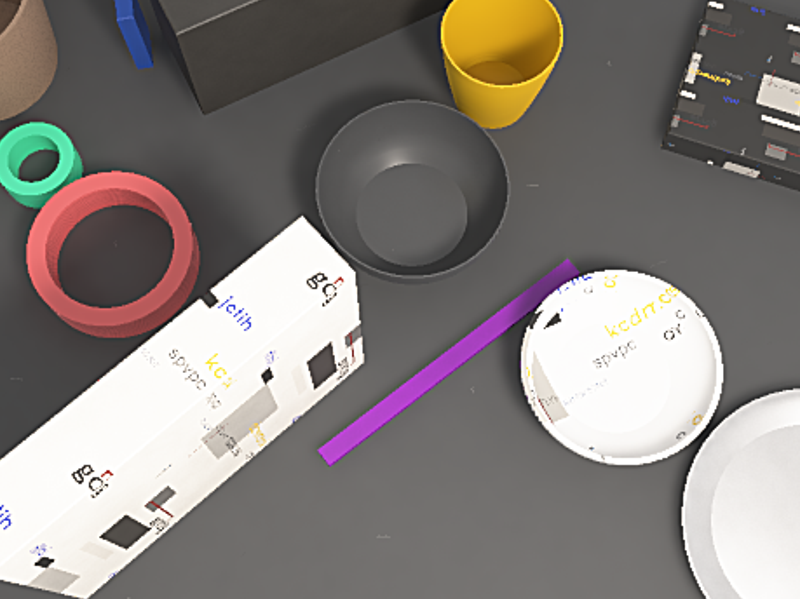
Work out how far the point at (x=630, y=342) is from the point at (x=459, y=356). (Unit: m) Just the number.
0.101

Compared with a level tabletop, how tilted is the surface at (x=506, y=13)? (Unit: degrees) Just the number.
81

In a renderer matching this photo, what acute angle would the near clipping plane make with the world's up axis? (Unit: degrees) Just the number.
71

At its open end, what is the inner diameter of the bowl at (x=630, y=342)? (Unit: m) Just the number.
0.107

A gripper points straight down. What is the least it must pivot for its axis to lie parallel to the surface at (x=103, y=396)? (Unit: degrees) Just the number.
90

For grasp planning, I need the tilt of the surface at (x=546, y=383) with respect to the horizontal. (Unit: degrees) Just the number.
33

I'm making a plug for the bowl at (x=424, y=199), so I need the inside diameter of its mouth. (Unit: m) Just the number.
0.111

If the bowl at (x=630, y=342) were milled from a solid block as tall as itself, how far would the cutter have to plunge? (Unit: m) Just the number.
0.026

